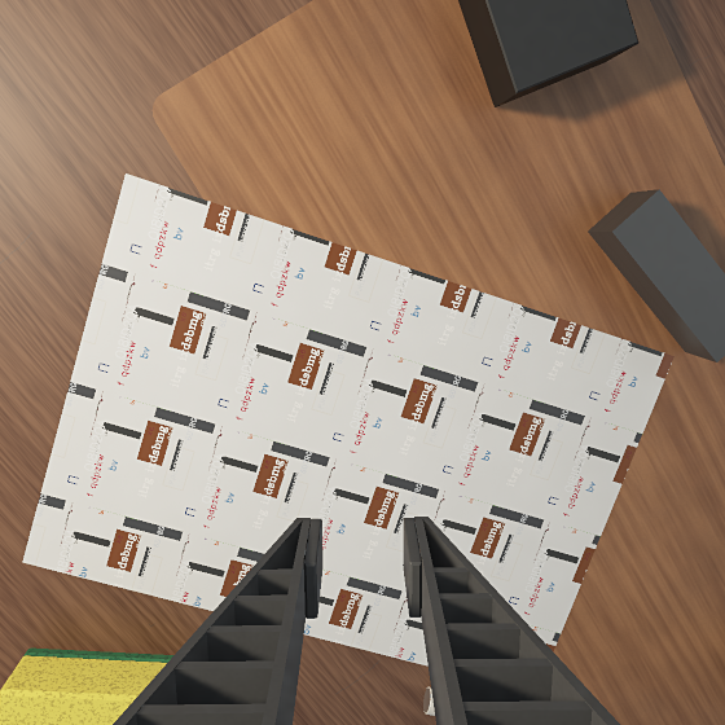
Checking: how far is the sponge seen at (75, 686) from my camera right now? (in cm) Close to 35.0 cm.
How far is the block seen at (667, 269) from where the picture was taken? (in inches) About 13.1 in.
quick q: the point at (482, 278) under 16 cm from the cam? no
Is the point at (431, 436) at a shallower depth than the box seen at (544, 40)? no
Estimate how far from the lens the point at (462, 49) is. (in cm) Approximately 33.5 cm.
